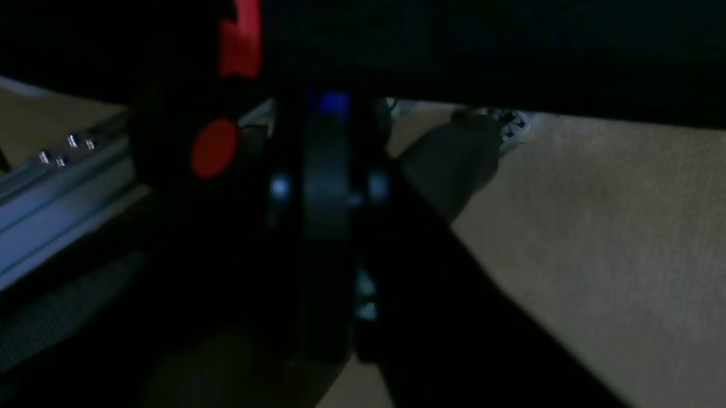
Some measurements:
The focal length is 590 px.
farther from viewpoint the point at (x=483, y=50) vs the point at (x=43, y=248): The point at (x=43, y=248).
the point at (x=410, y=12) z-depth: 13 centimeters.
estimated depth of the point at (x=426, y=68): 14 centimeters.
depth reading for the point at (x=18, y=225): 37 centimeters.
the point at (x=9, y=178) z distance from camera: 38 centimeters.
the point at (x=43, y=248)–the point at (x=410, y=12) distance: 34 centimeters.
